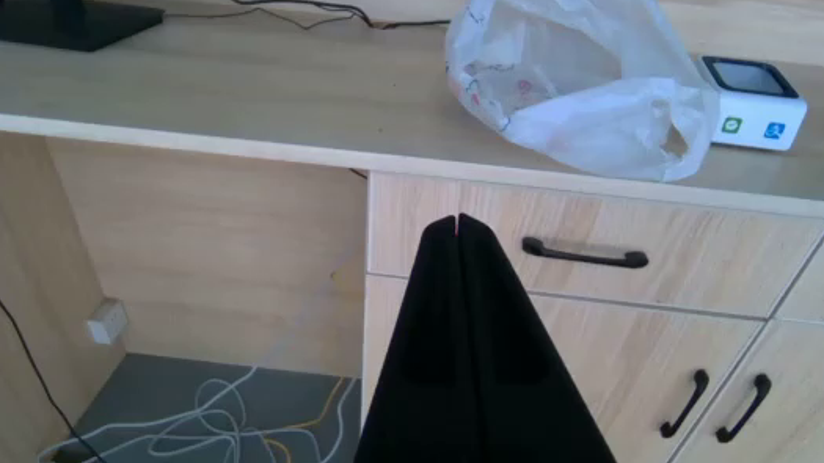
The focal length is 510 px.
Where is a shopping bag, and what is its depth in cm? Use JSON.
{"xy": [586, 63], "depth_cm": 65.9}
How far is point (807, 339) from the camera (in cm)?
60.3
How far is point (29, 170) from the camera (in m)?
1.049
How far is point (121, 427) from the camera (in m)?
1.328
